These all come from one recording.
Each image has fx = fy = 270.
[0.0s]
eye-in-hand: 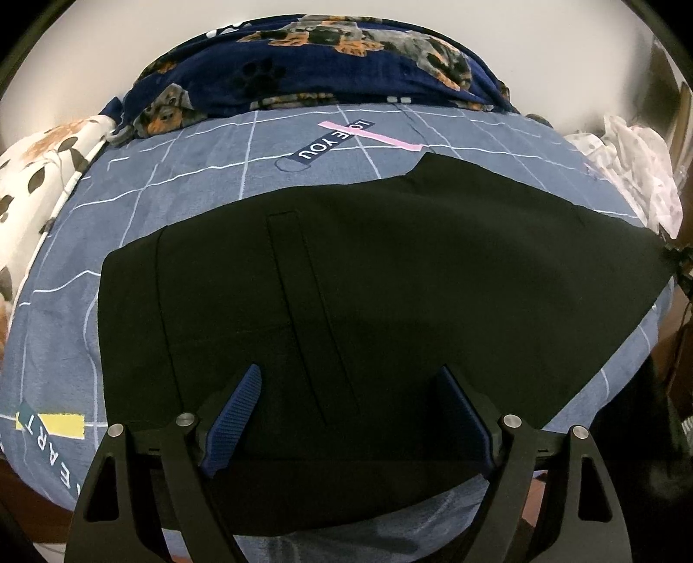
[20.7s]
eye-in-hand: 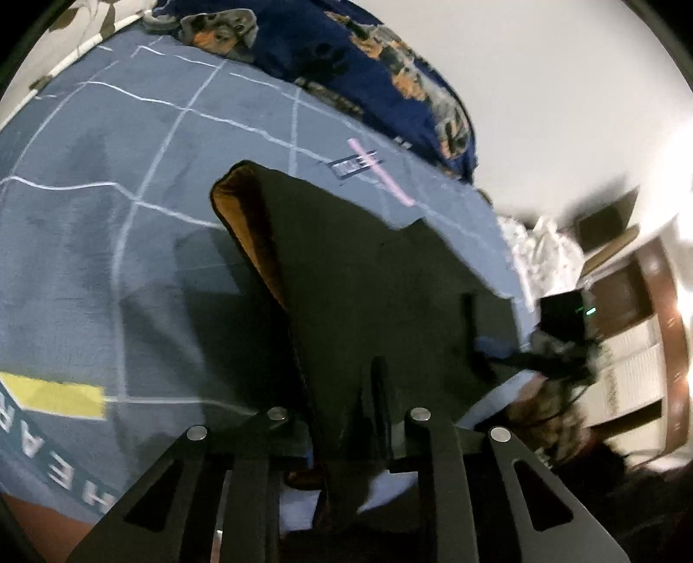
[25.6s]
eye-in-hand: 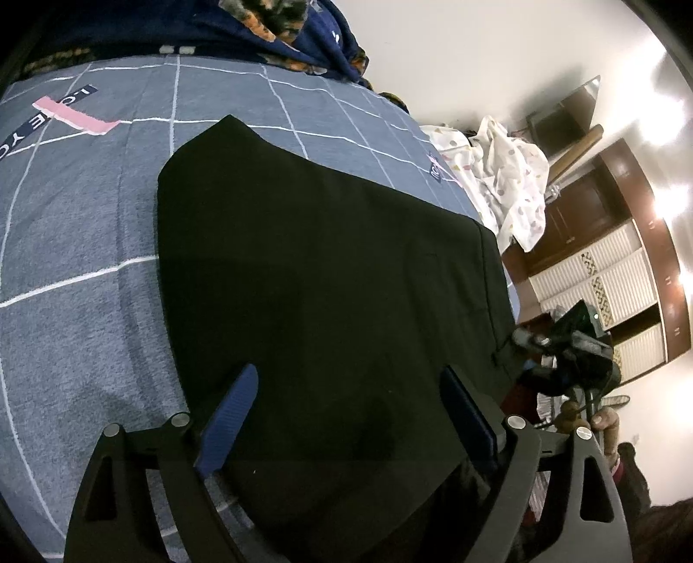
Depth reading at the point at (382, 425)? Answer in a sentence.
The distance between the camera and the point at (382, 425) comes out to 14.7 cm.

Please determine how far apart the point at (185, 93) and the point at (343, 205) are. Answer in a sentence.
Measured point to point, the point at (185, 93) and the point at (343, 205) are 19.4 cm apart.

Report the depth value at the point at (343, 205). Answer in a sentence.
The depth of the point at (343, 205) is 19.7 cm.

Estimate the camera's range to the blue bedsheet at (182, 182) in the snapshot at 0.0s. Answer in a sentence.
From where the picture was taken, the blue bedsheet at (182, 182) in the snapshot at 0.0s is about 21.8 cm away.

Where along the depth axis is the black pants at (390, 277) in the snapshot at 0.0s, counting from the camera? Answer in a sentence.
The distance between the camera and the black pants at (390, 277) in the snapshot at 0.0s comes out to 13.9 cm.

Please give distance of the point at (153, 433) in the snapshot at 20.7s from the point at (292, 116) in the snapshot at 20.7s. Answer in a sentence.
The segment joining the point at (153, 433) in the snapshot at 20.7s and the point at (292, 116) in the snapshot at 20.7s has a length of 34.2 cm.

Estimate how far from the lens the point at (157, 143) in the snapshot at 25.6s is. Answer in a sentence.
From where the picture was taken, the point at (157, 143) in the snapshot at 25.6s is about 13.2 cm away.

